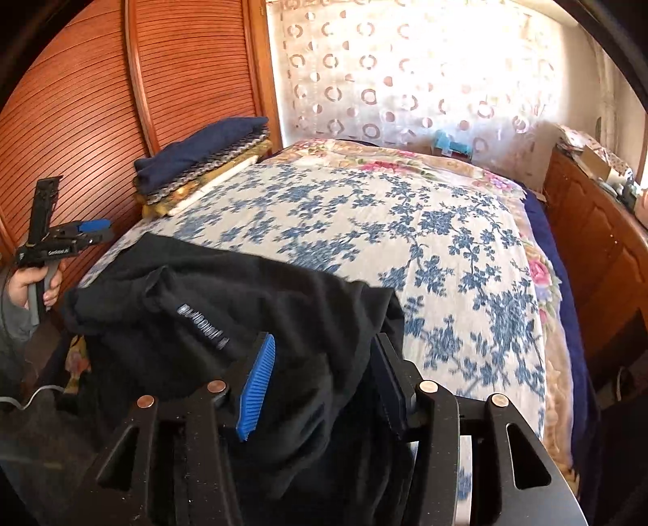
camera range to the spot at (190, 266): 0.260 meters.
camera depth of the spot at (373, 471): 0.117 meters.
nearer of the spot at (424, 148) and the spot at (154, 140): The spot at (154, 140).
nearer the camera, the spot at (123, 244) or the spot at (464, 117): The spot at (123, 244).
depth of the spot at (416, 120): 1.661 meters.
